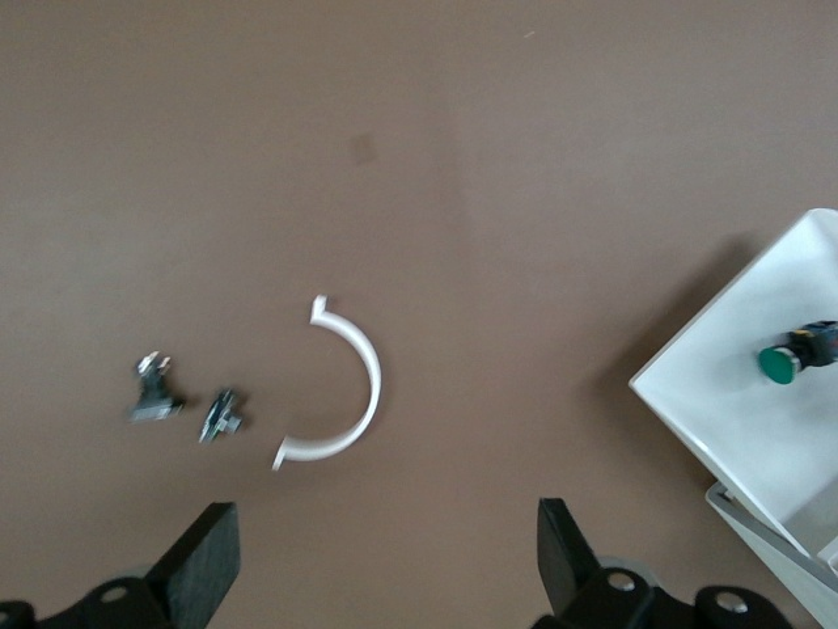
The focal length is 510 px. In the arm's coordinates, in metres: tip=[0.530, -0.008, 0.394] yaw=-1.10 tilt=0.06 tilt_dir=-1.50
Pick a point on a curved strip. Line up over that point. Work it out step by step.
Curved strip: pixel (292, 448)
Spot straight below the gripper: (395, 335)
Error right in the picture ≈ -0.119 m
Error up in the picture ≈ -0.124 m
Picture right, in the arm's axes = (cos(yaw), sin(yaw)) = (cos(-1.10), sin(-1.10)) = (0.454, -0.891)
Picture up, in the arm's axes = (-sin(yaw), cos(yaw)) = (0.891, 0.454)
Move = error right * picture right + error up * picture up = -0.119 * (0.454, -0.891) + (-0.124) * (0.891, 0.454) = (-0.165, 0.050) m
Goal = tip + move = (0.530, -0.008) + (-0.165, 0.050) = (0.365, 0.042) m
Distance to move = sqrt((-0.165)^2 + 0.050^2) = 0.172 m
Lined up before the move (within 0.02 m)? 0.172 >= 0.02, so no
